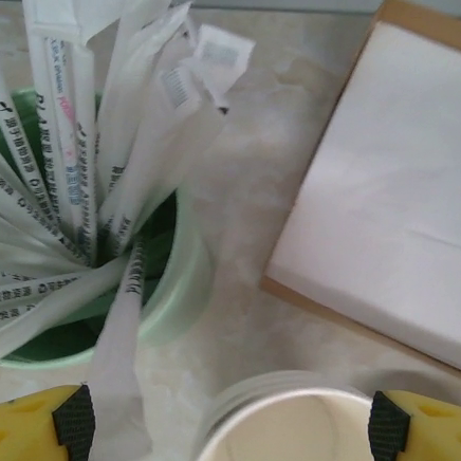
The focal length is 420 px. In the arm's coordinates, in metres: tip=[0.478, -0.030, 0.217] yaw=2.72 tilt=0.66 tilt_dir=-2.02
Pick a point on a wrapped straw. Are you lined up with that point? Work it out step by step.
Wrapped straw: at (120, 361)
Spot straight below the gripper: (228, 382)
Gap right in the picture ≈ -0.032 m
Gap up in the picture ≈ 0.010 m
Picture right, in the arm's axes = (cos(yaw), sin(yaw)) = (cos(2.72), sin(2.72)) = (-0.912, 0.409)
Picture up, in the arm's axes = (-sin(yaw), cos(yaw)) = (-0.409, -0.912)
Move = gap right · picture right + gap up · picture up = -0.032 · (-0.912, 0.409) + 0.010 · (-0.409, -0.912) = (0.025, -0.022) m
Target = tip + move = (0.478, -0.030) + (0.025, -0.022) = (0.503, -0.052) m
Length of the move = √(0.025² + (-0.022)²) = 0.033 m
Lined up (within 0.02 m)? 0.033 ≥ 0.02, so no
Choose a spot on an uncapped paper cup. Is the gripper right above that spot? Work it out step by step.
Uncapped paper cup: at (283, 450)
Spot straight below the gripper: (228, 382)
Gap right in the picture ≈ 0.033 m
Gap up in the picture ≈ -0.044 m
Picture right, in the arm's axes = (cos(yaw), sin(yaw)) = (cos(2.72), sin(2.72)) = (-0.912, 0.409)
Picture up, in the arm's axes = (-sin(yaw), cos(yaw)) = (-0.409, -0.912)
Move = gap right · picture right + gap up · picture up = 0.033 · (-0.912, 0.409) + (-0.044) · (-0.409, -0.912) = (-0.012, 0.054) m
Target = tip + move = (0.478, -0.030) + (-0.012, 0.054) = (0.466, 0.024) m
Length of the move = √((-0.012)² + 0.054²) = 0.055 m
Lined up (within 0.02 m)? 0.055 ≥ 0.02, so no
